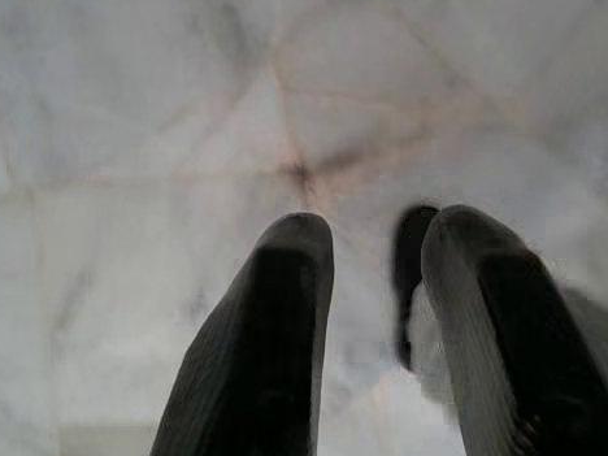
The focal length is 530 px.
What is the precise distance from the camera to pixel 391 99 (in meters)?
0.639

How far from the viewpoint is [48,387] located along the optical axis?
2.554 feet

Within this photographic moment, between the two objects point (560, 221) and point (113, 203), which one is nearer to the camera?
point (560, 221)

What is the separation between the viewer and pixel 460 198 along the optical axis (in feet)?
2.082

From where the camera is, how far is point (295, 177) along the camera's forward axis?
671 millimetres

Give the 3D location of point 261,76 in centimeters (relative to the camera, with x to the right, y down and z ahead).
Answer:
(-5.3, -19.4, 66.7)

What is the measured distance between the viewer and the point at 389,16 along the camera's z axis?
0.630 meters

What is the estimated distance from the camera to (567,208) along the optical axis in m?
0.614

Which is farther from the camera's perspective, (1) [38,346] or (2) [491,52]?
(1) [38,346]

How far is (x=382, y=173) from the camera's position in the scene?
0.650m

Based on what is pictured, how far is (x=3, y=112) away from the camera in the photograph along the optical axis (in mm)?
761

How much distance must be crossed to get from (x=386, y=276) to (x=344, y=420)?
0.644 feet

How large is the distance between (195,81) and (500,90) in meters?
0.386

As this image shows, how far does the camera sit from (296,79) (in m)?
0.659

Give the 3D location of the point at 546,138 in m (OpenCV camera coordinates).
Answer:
(0.292, -0.108, 0.609)

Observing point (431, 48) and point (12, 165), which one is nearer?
point (431, 48)

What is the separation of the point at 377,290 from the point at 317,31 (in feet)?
1.096

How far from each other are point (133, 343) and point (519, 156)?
0.562 meters

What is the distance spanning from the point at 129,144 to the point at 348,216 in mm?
307

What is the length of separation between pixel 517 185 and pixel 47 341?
2.195 ft

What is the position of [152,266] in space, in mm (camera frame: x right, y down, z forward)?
(-200, 51, 721)
